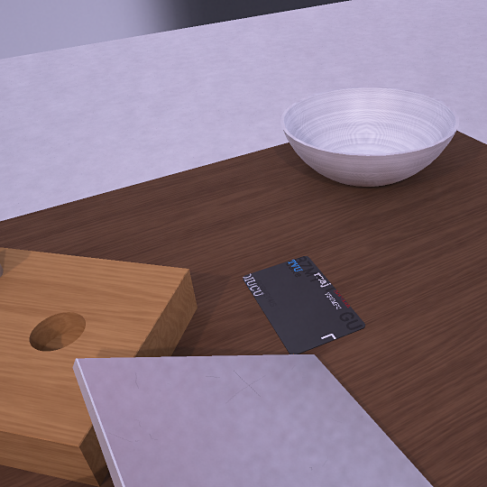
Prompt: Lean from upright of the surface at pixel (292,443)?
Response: Around 58 deg

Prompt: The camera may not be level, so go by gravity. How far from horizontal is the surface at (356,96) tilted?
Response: Around 70 deg

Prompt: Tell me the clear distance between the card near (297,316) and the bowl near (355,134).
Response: Around 87 millimeters

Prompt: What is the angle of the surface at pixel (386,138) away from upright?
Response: Around 51 deg

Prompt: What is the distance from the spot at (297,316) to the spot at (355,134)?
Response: Around 266 millimeters

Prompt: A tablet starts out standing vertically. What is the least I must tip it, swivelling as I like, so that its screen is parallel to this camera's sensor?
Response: Around 35 deg

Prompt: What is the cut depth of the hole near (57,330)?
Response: Around 16 millimeters

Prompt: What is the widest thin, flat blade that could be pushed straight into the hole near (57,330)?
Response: Around 30 millimeters

